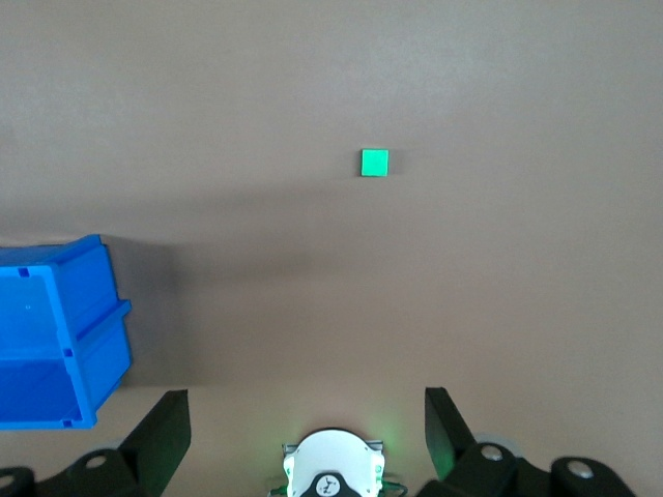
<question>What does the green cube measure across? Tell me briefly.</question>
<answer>Around 36 millimetres across.</answer>
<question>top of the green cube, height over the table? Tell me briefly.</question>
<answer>It reaches 30 millimetres.</answer>
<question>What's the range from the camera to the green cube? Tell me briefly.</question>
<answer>I'd estimate 555 millimetres.</answer>
